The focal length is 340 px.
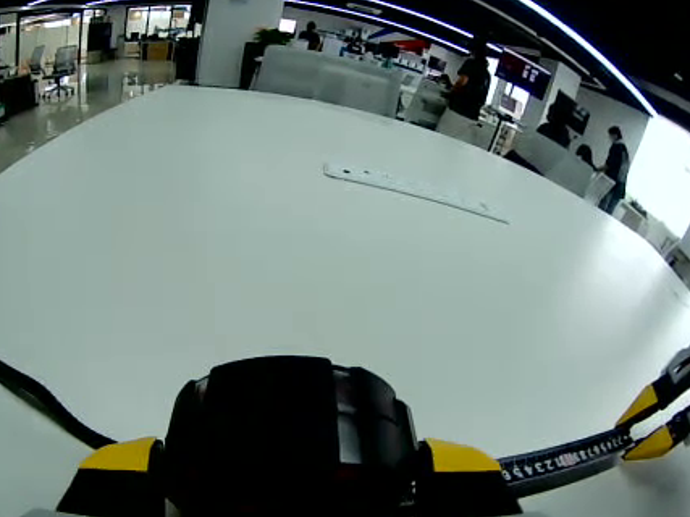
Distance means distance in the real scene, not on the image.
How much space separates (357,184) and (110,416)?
0.374 metres

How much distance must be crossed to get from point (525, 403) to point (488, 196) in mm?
449

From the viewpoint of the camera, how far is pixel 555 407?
0.209 m

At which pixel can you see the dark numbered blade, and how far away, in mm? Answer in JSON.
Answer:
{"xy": [561, 459], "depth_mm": 161}

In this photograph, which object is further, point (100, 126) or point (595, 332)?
point (100, 126)

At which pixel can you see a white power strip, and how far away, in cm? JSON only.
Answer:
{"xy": [411, 189], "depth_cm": 47.0}

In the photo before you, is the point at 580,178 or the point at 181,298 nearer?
the point at 181,298

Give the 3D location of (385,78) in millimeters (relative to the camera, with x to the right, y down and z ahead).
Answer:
(151, -621, 1054)

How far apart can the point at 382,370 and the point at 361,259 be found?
0.116 metres

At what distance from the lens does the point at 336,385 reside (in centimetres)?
8.4

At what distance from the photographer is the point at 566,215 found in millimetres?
718

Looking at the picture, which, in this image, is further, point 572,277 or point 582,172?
point 582,172

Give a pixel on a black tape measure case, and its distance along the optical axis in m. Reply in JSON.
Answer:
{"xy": [291, 449], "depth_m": 0.067}

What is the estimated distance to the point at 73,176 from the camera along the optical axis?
0.288m

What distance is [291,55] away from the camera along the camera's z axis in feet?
3.305

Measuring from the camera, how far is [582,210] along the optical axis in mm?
890

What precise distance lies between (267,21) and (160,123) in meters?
5.131

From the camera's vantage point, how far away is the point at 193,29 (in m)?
4.242

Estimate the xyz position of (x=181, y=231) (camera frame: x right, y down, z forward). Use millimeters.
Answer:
(-134, -24, 259)

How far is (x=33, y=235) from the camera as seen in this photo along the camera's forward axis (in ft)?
0.660
